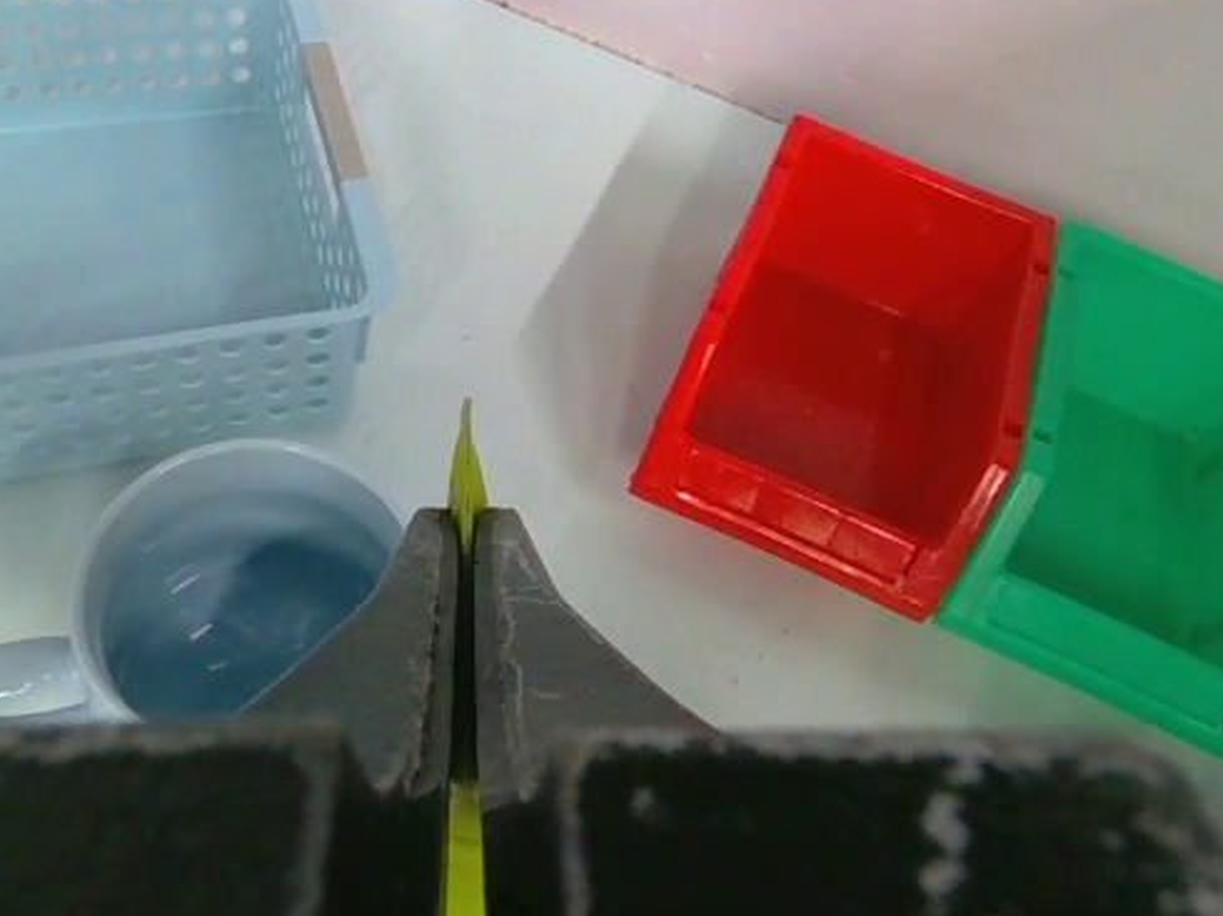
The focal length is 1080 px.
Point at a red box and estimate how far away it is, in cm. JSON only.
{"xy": [834, 448], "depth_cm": 46.3}
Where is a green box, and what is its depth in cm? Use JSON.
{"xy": [1159, 580], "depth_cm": 44.7}
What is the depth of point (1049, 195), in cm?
55.9
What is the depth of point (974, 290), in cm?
48.3
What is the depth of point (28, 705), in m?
0.265
